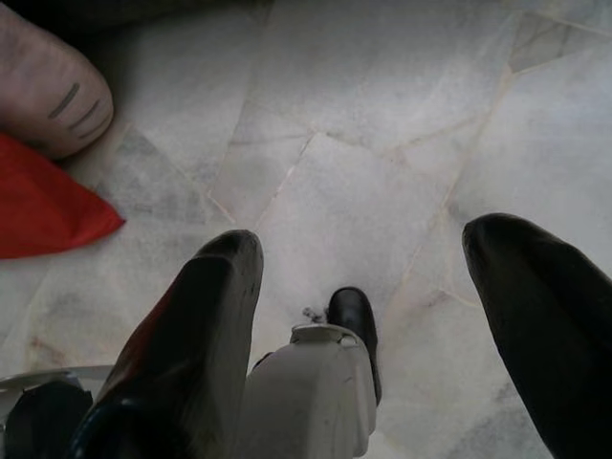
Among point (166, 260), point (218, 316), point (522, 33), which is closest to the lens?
point (218, 316)

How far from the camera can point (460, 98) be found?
0.614 meters

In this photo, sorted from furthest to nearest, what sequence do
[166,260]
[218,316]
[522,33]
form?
[166,260] → [522,33] → [218,316]

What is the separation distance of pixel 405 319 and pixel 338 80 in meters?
0.412

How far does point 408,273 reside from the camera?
61.9 centimetres

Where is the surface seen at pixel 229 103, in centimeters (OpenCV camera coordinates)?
(-12.8, -21.6, 69.9)

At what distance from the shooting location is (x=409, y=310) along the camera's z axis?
0.615 metres

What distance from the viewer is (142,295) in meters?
0.717

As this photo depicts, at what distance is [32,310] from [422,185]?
77.8cm

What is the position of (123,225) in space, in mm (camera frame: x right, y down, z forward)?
(-333, 3, 730)

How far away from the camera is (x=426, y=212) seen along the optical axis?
2.030 ft

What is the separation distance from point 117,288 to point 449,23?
2.444 feet

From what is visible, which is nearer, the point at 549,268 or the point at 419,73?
the point at 549,268

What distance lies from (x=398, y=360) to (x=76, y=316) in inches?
23.75

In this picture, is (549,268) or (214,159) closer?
(549,268)

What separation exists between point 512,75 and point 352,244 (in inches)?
14.39

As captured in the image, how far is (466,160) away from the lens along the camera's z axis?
61.0 centimetres

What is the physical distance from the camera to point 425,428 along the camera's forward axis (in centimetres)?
60.2

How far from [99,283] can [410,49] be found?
0.699 m

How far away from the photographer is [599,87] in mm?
575

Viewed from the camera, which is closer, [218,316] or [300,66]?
[218,316]

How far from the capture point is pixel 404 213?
62.6cm

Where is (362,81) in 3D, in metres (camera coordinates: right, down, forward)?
(0.104, -0.237, 0.646)
